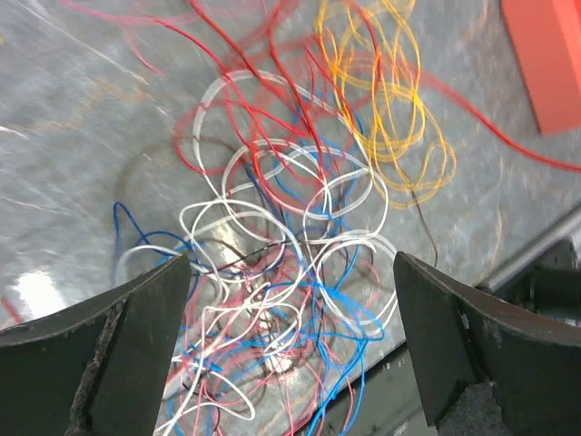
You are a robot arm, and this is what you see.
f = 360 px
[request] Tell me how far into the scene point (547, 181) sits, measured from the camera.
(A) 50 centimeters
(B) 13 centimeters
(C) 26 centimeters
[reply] (A)
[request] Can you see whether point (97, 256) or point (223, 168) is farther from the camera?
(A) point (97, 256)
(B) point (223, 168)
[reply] (B)
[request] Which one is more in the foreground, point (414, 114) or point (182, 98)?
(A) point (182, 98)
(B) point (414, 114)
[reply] (A)
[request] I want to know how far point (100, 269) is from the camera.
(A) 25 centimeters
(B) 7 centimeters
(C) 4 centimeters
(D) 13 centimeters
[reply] (A)
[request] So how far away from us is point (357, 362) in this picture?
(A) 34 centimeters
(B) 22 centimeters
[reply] (A)
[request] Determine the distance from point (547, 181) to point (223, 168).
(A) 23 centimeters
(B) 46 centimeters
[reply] (B)
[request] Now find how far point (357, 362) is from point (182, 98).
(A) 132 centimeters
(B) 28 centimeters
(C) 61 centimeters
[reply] (B)
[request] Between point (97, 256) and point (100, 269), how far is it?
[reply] 1 centimeter.
